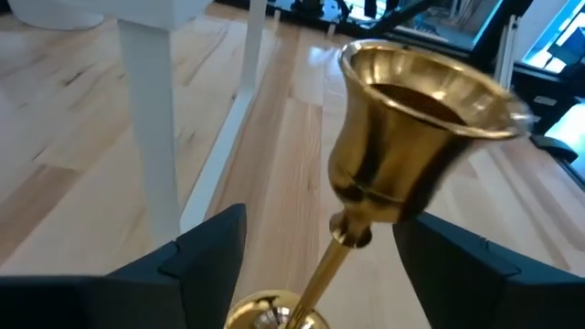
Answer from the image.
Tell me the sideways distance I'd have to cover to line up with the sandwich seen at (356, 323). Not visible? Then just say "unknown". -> unknown
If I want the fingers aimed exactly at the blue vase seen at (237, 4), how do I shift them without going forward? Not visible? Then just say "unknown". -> unknown
Any cup in view? Yes or no? -> Yes.
